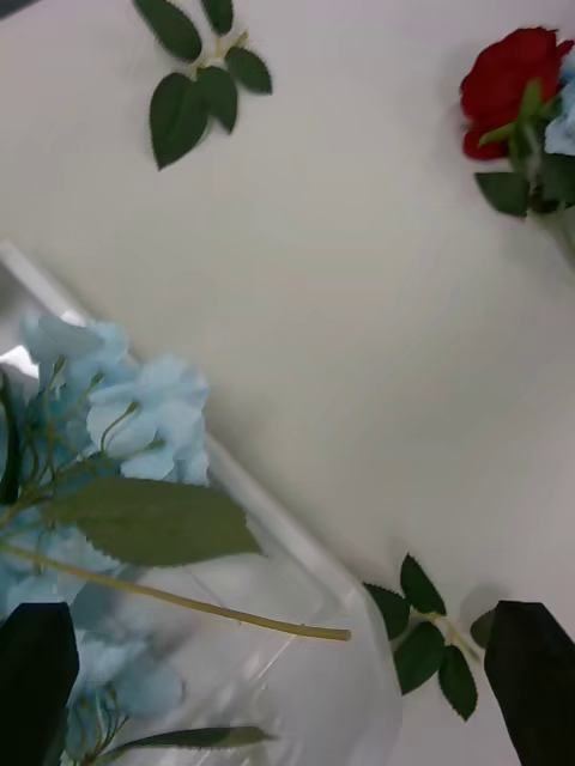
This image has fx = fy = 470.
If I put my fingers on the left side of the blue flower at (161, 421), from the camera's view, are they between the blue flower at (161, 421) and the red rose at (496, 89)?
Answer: no
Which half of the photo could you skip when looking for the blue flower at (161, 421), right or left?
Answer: right
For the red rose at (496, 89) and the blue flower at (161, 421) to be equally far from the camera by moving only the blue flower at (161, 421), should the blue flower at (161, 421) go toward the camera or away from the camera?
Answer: away from the camera
